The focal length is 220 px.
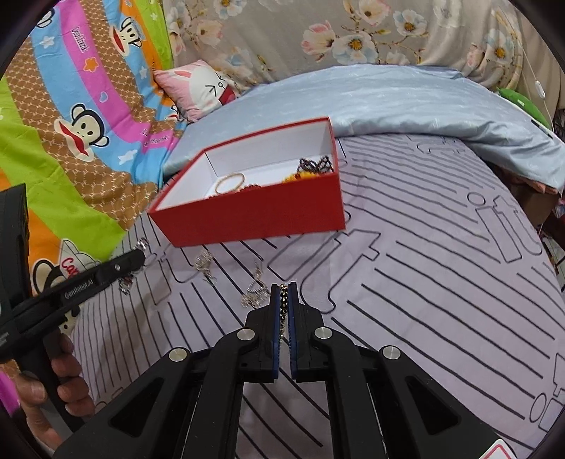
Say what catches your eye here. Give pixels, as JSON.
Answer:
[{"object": "gold bead chain", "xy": [283, 304]}]

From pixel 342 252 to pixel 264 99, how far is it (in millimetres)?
732

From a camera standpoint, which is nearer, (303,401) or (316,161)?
(303,401)

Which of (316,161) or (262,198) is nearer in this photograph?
(262,198)

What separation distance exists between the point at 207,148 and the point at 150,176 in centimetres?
23.5

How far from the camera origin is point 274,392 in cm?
12.9

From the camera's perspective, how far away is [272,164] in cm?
36.2

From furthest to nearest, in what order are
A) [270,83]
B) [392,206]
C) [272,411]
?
[270,83] > [392,206] > [272,411]

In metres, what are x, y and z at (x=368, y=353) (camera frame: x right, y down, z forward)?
(0.032, 0.044, 0.070)

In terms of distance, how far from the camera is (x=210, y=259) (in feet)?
0.79

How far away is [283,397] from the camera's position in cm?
12.5

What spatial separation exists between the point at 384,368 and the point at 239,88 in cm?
130.2

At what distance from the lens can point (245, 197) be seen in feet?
0.65

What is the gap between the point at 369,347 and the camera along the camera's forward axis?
0.13 meters

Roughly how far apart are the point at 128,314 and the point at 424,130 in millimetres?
550

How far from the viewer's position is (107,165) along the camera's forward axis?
16.77 inches

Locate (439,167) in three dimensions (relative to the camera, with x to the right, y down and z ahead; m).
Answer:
(0.216, -0.096, 0.235)

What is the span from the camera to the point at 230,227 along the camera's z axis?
0.761 ft
